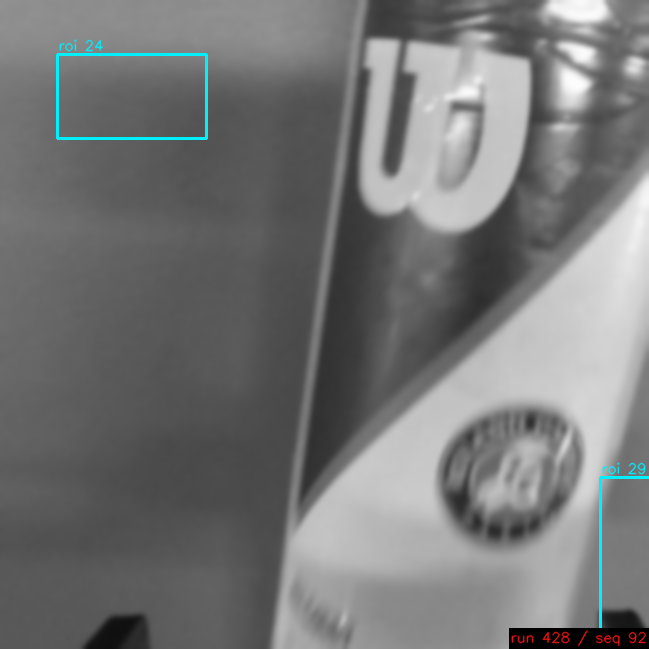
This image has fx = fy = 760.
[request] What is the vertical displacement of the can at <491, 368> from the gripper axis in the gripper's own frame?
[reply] 59 millimetres up in the wrist view.
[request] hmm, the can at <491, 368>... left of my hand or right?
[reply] Right, as far as I can tell.
